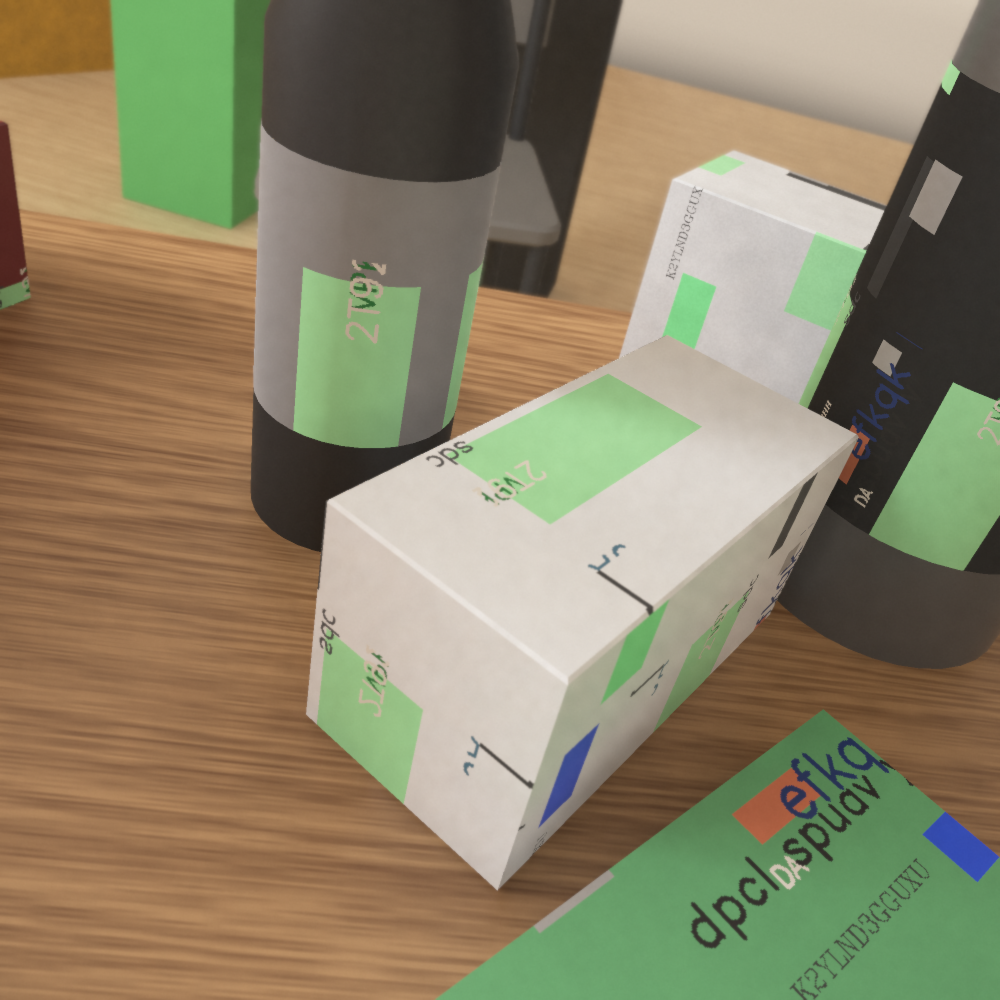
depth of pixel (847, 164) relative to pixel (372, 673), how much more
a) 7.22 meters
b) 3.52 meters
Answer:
b
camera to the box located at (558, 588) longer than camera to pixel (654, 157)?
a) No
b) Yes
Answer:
a
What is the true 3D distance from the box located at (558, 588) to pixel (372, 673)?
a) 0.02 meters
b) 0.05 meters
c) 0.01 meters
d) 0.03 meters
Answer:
b
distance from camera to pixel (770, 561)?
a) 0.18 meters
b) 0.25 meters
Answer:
b
